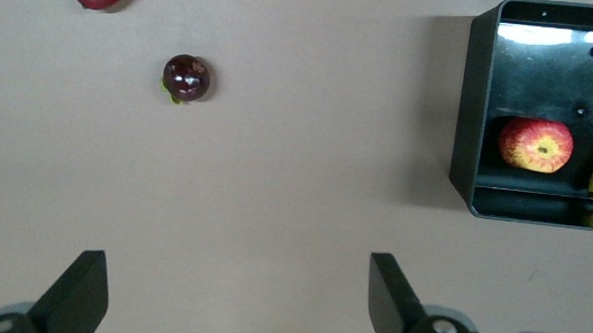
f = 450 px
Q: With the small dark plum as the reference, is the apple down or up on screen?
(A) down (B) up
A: (A) down
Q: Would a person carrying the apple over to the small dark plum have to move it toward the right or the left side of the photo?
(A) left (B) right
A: (A) left
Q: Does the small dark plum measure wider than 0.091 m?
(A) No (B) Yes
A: (A) No
